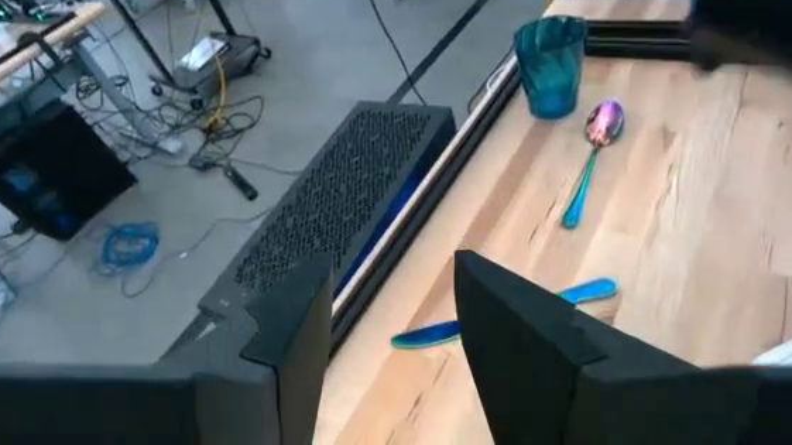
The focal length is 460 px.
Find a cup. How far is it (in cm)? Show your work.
Position in the image: (551, 40)
Opposite edges: (550, 17), (550, 119)
Span in pixels = 119 - 17 = 102 px
Real span ≈ 13.3 cm
Distance from the camera = focal length * real span / span in pixels = 460 * 13.3 / 102 = 60.0 cm
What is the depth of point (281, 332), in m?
0.07
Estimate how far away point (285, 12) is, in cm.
334.2
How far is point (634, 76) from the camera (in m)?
0.64
